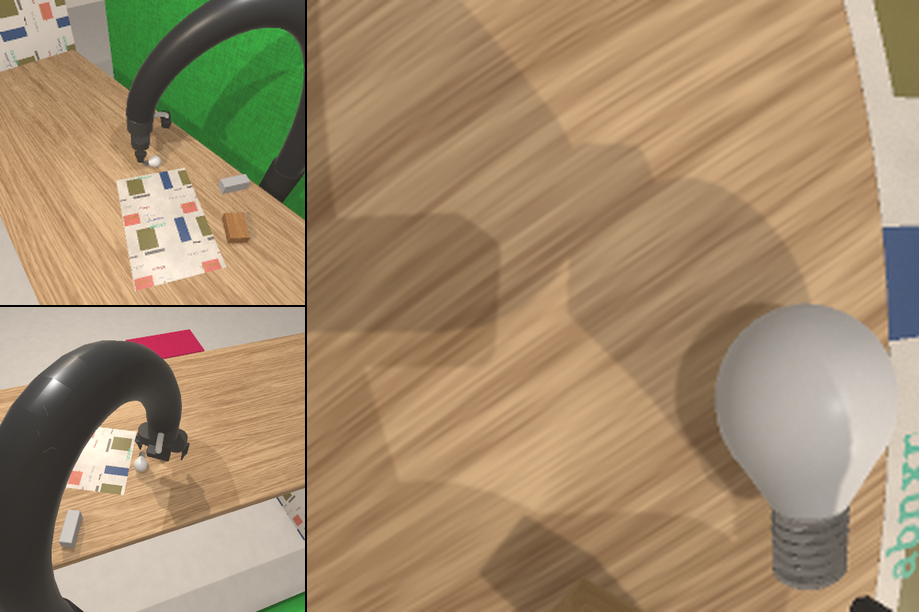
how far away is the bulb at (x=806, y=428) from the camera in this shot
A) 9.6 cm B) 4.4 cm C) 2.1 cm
A) 9.6 cm
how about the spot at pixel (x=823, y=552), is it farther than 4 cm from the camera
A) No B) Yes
B) Yes
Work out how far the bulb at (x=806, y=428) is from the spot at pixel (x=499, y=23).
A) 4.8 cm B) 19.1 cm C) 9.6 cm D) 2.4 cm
C) 9.6 cm
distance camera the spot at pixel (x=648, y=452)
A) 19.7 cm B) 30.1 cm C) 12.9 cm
C) 12.9 cm
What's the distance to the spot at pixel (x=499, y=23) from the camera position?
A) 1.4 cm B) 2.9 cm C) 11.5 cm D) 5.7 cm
C) 11.5 cm
